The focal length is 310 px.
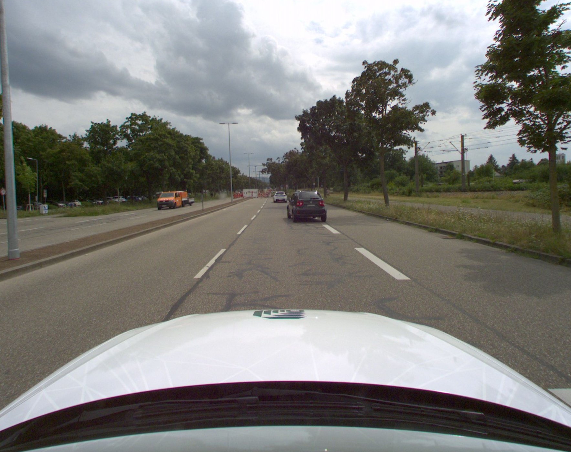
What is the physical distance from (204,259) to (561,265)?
23.7 feet

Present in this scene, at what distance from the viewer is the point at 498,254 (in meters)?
7.47

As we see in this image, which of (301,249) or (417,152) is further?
(417,152)

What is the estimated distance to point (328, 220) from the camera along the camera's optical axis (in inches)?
592

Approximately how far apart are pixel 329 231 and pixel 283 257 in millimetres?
4902

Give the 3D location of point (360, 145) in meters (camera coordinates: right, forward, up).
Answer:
(6.77, 28.12, 7.26)

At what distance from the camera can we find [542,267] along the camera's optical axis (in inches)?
247

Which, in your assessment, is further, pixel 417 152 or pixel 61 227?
pixel 417 152

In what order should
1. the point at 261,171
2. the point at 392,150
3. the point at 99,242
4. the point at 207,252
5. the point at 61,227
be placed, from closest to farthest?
the point at 207,252
the point at 99,242
the point at 61,227
the point at 392,150
the point at 261,171

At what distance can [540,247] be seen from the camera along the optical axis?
290 inches

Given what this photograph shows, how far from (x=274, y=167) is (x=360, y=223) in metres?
62.4

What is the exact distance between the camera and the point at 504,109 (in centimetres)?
902

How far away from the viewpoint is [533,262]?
21.9ft

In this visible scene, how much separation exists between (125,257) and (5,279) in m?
2.26

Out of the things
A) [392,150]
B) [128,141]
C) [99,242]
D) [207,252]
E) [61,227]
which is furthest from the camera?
[128,141]

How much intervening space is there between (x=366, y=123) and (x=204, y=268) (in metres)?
18.6

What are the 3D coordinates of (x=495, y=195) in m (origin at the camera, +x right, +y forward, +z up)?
(20.45, 31.23, 3.01)

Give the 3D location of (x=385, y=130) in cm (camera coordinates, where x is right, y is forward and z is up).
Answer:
(597, 1849, 566)

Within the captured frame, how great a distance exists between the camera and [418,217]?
13.9 m

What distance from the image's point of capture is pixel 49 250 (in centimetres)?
758

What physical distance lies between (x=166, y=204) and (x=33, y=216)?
1204cm

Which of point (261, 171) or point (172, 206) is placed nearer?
point (172, 206)

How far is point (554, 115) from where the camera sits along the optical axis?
791cm
